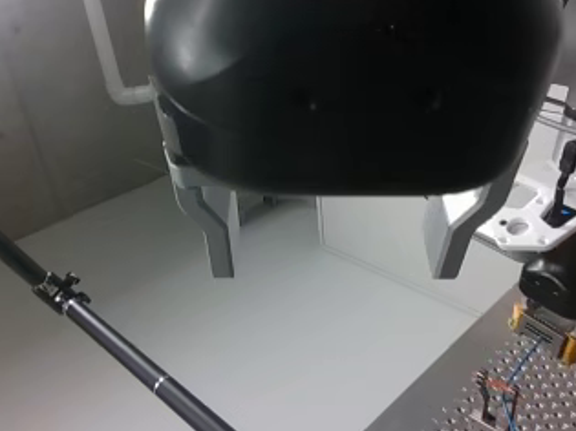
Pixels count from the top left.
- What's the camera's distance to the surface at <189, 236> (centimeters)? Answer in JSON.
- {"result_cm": 239.9}
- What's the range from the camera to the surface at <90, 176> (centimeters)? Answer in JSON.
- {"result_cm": 270.7}
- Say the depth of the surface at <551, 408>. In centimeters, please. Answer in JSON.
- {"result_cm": 60.5}
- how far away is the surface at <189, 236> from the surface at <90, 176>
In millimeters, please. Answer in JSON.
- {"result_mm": 674}
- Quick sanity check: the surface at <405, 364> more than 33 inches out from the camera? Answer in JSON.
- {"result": true}
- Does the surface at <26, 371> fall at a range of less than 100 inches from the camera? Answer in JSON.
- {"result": true}
